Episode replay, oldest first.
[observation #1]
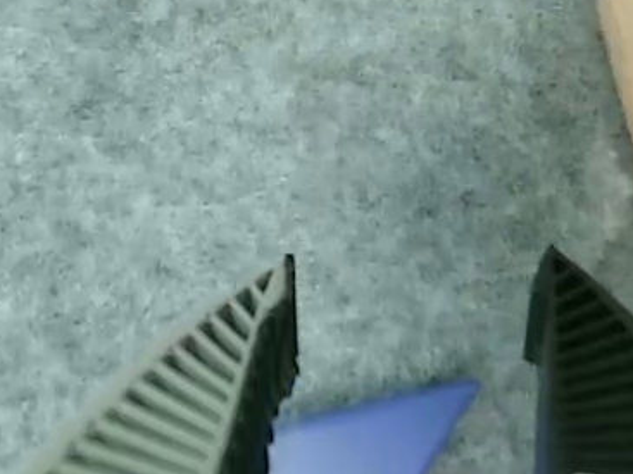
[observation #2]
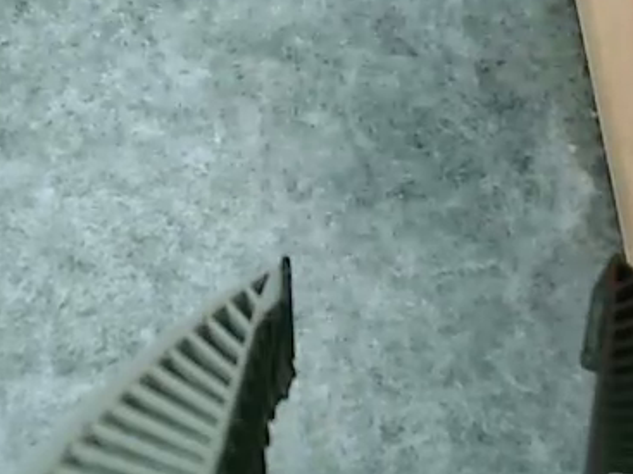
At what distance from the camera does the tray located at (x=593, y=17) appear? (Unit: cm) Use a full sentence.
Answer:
Seen from the camera, the tray located at (x=593, y=17) lies at a depth of 15.4 cm.
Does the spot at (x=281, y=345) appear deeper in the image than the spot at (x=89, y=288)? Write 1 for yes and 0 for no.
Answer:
0
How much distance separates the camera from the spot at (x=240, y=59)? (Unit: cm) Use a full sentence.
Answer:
The spot at (x=240, y=59) appears at a camera distance of 16.8 cm.
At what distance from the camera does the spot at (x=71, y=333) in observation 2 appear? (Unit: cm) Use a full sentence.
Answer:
Along the camera's viewing axis, the spot at (x=71, y=333) in observation 2 is 18.0 cm out.
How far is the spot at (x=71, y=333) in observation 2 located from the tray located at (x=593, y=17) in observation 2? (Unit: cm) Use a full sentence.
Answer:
The distance separating the spot at (x=71, y=333) in observation 2 and the tray located at (x=593, y=17) in observation 2 is roughly 13.1 cm.
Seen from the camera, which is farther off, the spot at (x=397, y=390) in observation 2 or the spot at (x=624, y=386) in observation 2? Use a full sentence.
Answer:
Of the spot at (x=397, y=390) in observation 2 and the spot at (x=624, y=386) in observation 2, the more remote from the camera is the spot at (x=397, y=390) in observation 2.
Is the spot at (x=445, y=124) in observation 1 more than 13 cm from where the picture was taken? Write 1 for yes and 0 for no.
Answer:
1
